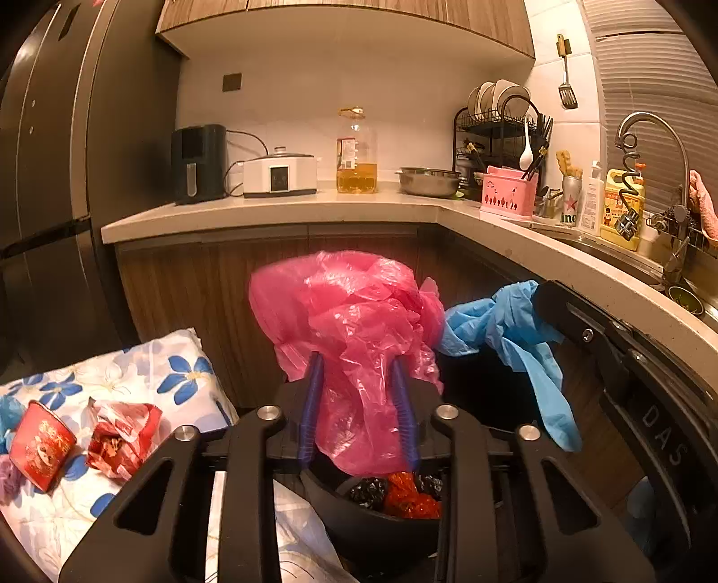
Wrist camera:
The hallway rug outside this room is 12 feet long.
Estimate the real-world distance between the spot at (341, 241) and the spot at (258, 195). [cm] Tell me briefly. -> About 37.4 cm, straight-line.
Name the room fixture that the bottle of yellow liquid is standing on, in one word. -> Counter
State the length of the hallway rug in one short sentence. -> The hallway rug is 12 feet long.
Next, the distance between the L-shaped counter at (269, 211) and the glove at (516, 323). [cm] Tell me briefly. -> Around 62.8 cm, point to point.
How far off is the spot at (418, 127) from whoever took this picture, in cm? Tell me briefly. -> Approximately 110.6 cm.
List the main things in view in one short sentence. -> There is a pink plastic bag, a black bin, a floral cloth, red wrappers, a kitchen counter with appliances, a dish rack and a sink faucet.
Report the depth value at the spot at (333, 103). [cm] Tell me briefly. -> 100.8 cm from the camera.
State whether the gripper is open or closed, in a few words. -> Partly closed, around something
